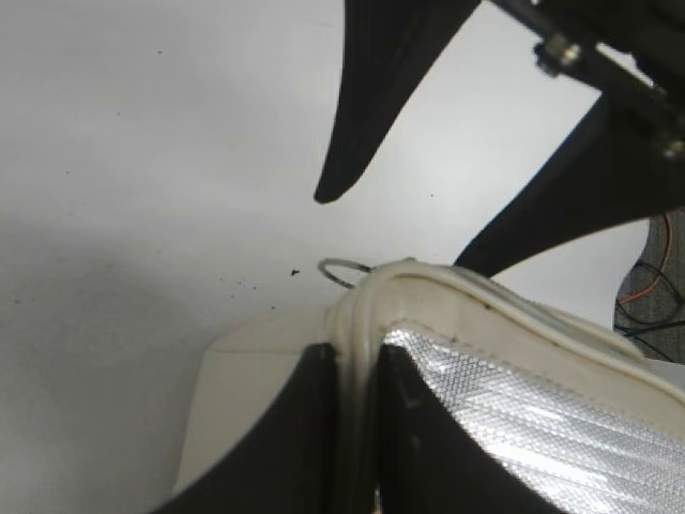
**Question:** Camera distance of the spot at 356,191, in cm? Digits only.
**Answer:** 28.5

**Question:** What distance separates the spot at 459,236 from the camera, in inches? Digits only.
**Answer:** 11.8

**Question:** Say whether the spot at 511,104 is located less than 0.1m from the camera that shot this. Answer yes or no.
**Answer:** No.

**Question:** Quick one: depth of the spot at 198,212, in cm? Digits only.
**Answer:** 25.4

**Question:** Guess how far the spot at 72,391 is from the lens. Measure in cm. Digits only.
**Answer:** 22.2

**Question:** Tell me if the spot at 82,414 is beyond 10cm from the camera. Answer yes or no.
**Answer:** Yes.

